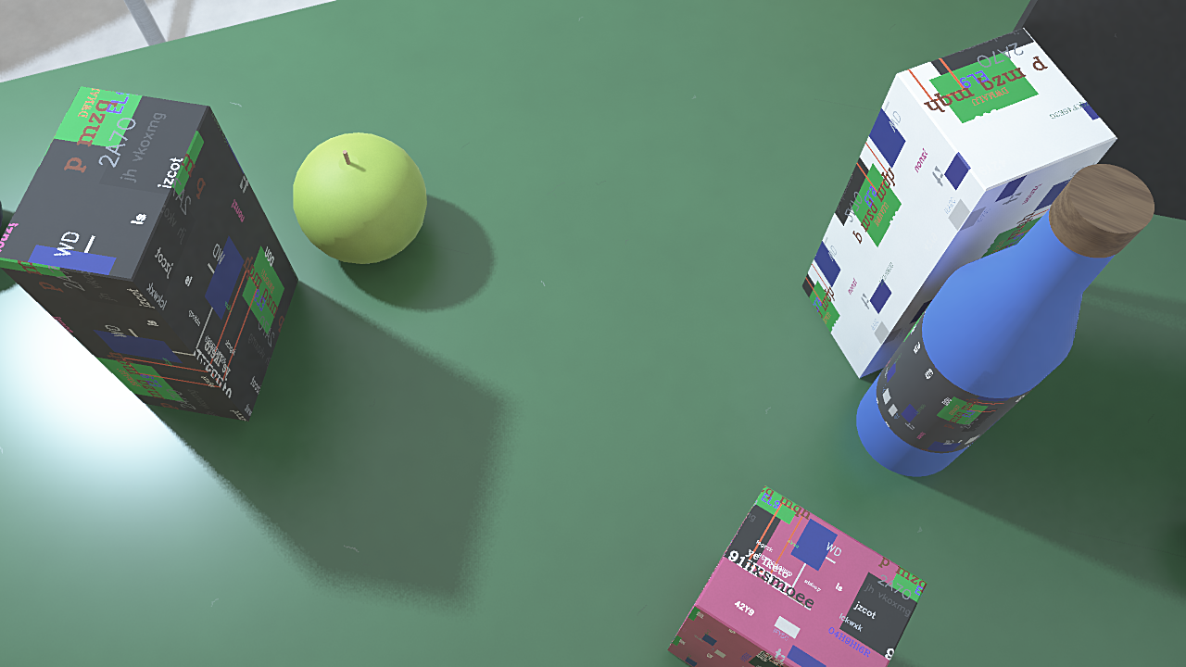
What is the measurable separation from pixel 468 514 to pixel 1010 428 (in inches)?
12.30

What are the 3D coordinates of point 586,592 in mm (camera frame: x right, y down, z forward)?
(-3, 137, 508)

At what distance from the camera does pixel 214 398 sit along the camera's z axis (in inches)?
20.43

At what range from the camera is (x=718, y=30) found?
683 millimetres

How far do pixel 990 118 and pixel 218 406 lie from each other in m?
0.41

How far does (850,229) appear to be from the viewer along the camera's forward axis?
1.671 feet

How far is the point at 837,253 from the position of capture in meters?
0.53

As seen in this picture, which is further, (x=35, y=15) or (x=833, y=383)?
(x=35, y=15)

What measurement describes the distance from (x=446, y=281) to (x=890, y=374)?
26.6 cm

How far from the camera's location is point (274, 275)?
1.798ft

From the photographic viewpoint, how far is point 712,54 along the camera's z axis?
0.67 m

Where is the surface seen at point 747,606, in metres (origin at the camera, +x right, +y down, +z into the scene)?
(0.062, 0.109, 0.386)

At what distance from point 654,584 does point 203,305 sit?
26.9 centimetres

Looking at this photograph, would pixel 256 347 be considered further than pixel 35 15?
No

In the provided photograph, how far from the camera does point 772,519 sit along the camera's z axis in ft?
1.32

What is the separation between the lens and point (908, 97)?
1.374 feet

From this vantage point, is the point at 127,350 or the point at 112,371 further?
the point at 112,371
